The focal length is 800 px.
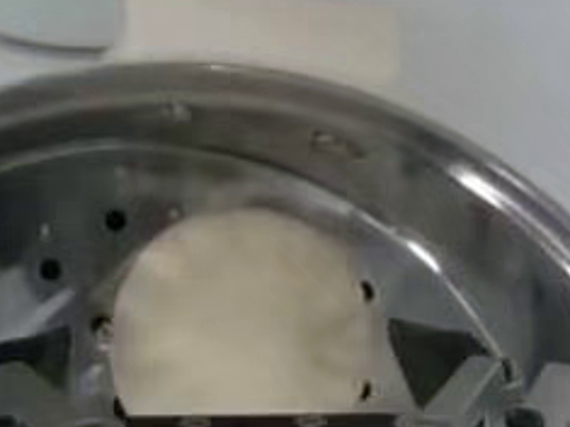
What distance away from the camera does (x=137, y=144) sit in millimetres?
252

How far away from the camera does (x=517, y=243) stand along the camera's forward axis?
25.3cm

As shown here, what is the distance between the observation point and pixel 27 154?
244mm

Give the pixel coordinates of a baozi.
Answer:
(241, 316)

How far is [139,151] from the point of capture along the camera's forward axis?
0.832 ft

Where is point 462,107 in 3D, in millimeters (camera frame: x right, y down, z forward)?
(98, -60, 461)

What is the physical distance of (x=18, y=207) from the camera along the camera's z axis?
25.0cm

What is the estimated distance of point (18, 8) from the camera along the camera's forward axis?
38.0cm

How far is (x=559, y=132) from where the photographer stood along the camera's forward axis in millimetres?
481

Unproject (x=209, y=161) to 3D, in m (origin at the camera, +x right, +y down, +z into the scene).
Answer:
(-0.025, -0.017, 0.257)

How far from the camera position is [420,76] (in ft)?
1.494
